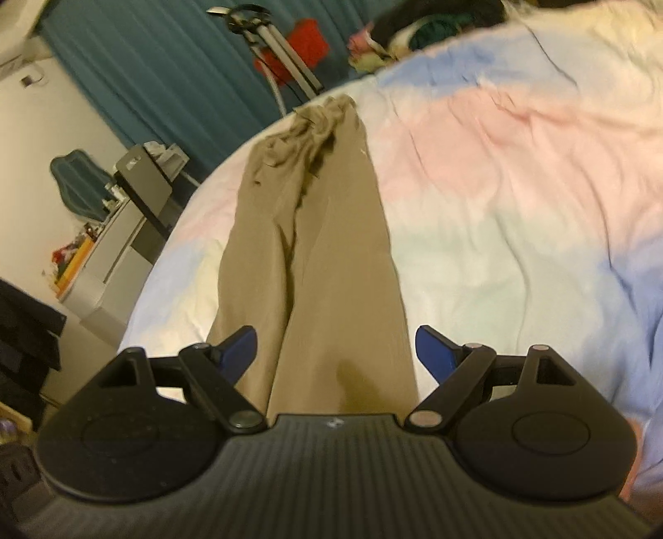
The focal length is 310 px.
Camera-to-point 109,413 range in cm?
Around 4.5 cm.

Is point 425,122 nearer to the camera than point 384,401, or the other way round?
Point 384,401.

I'd like the distance from the camera to point 82,139. Give it in cm.
Around 140.7 cm.

Guess how far point 584,326 is from the lens. Give it in cm.
Around 14.1 cm.

From this vantage point, how far off is point 195,273 in cm?
Around 47.4 cm.

Would you say point 187,137 sits under 300 cm away from the camera?
Yes.

Using depth, how far is point 187,137 from point 82,139 in cm?
Around 77.7 cm.

